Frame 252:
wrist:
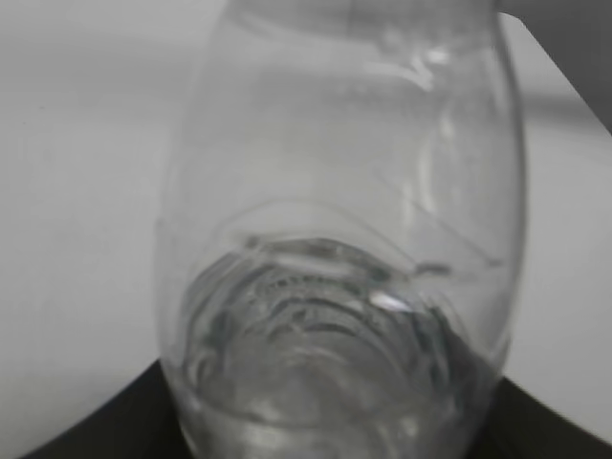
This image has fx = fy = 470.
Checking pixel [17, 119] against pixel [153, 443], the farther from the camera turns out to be pixel [17, 119].
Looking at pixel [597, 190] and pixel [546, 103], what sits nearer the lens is pixel [597, 190].
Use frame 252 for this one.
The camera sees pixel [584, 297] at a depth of 8.8 in.
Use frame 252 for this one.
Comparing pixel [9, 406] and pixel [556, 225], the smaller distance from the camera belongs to pixel [9, 406].
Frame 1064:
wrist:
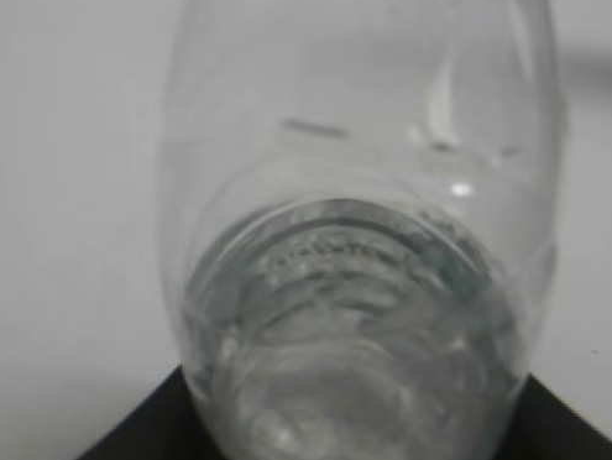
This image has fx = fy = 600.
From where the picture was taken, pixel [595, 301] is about 8.6 in away.
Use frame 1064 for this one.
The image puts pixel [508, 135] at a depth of 11.8 in.
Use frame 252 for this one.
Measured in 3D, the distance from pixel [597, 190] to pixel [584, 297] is 3.9 in.
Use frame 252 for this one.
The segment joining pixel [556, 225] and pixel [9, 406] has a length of 10.2 in.
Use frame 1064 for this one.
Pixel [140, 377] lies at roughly 7.4 in from the camera.
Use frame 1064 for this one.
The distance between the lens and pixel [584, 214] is 10.2 in.
